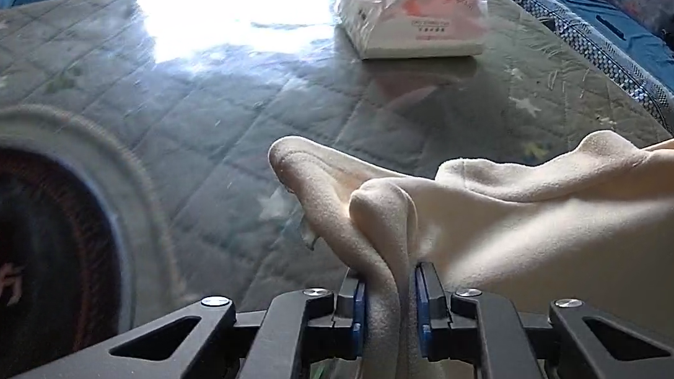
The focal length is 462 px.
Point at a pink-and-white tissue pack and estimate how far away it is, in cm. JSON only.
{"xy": [416, 20], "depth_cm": 37.5}
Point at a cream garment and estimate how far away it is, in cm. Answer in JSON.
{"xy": [562, 221], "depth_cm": 18.4}
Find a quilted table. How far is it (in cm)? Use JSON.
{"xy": [240, 97], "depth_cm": 31.0}
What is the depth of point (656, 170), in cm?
20.1
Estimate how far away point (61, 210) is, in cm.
21.0
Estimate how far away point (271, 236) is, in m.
0.233
